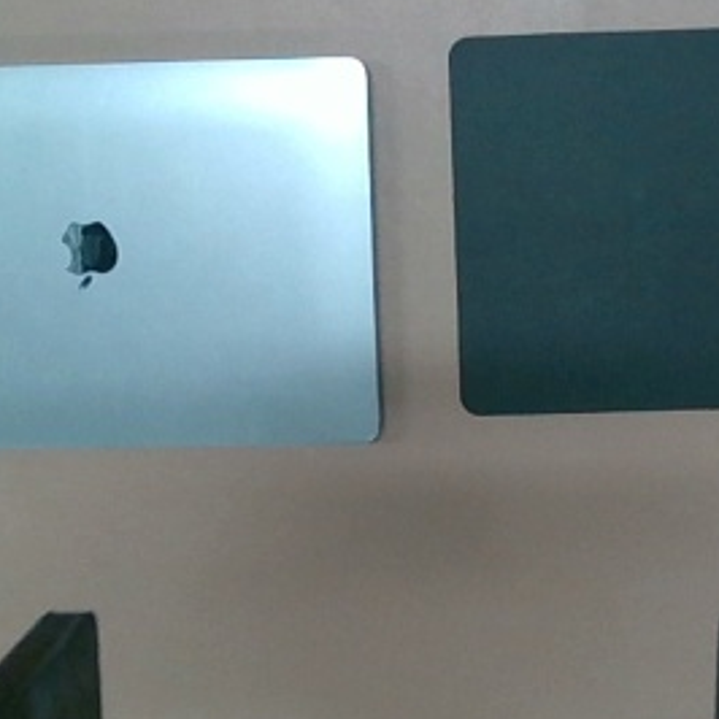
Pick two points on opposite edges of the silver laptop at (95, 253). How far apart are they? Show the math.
Real size ~ 20.9 cm
Edges: (90, 67), (101, 445)
Size in the image = sqrt((101 - 90)**2 + (445 - 67)**2) = 378 px
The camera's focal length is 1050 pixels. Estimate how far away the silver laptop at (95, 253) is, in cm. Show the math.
Distance = focal length * real size / size in the image = 1050 * 20.9 / 378 = 58.1 cm
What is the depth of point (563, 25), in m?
0.560
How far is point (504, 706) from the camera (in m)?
0.604
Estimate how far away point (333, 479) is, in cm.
59.0
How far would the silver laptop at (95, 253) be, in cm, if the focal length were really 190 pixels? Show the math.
Distance = focal length * real size / size in the image = 190 * 20.9 / 378 = 10.5 cm
